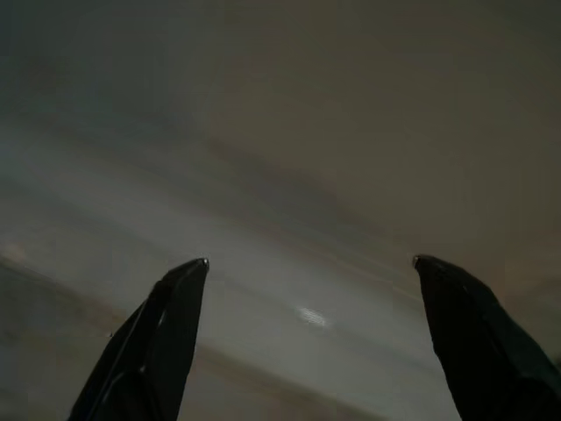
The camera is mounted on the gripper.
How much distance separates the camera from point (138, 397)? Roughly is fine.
Looks like 3 inches.

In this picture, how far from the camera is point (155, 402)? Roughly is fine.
It's 3 inches away.

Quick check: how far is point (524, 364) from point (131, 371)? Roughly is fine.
Roughly 3 inches in a straight line.

